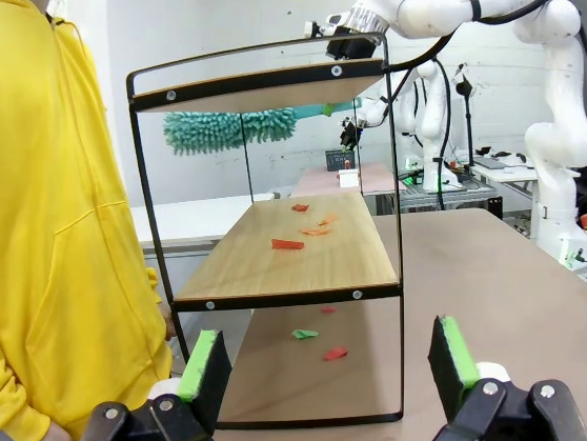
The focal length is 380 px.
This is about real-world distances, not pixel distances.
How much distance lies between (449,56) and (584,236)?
2960 millimetres

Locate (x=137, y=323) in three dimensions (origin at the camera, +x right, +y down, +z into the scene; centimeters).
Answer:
(-25.2, 16.6, 56.4)

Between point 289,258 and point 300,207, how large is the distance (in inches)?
8.72

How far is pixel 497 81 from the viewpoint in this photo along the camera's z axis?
3.245m

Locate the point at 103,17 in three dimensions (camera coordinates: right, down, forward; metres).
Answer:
(-0.974, -1.035, 1.585)

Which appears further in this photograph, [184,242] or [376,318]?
[184,242]

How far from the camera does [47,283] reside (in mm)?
407

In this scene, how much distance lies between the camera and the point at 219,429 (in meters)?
0.362

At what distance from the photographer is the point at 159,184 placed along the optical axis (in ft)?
7.580

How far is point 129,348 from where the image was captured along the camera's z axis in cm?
53.3

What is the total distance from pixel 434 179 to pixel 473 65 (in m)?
2.057

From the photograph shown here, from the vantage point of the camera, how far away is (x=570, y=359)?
365 mm

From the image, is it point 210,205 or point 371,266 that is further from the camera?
point 210,205

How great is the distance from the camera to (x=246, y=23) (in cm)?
334.2

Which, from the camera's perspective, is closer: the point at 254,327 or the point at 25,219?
the point at 25,219

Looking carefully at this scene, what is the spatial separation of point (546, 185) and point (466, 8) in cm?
51.7

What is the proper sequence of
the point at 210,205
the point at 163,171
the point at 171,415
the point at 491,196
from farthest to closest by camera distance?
the point at 163,171 → the point at 491,196 → the point at 210,205 → the point at 171,415

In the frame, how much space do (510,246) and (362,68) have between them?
2.175ft

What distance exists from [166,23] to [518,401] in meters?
2.973

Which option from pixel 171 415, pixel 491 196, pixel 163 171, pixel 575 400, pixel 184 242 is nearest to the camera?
pixel 171 415

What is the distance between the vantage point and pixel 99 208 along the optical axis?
52.6cm

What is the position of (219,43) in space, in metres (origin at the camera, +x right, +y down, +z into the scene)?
(-0.723, -1.711, 3.379)

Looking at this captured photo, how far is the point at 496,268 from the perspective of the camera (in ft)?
2.141
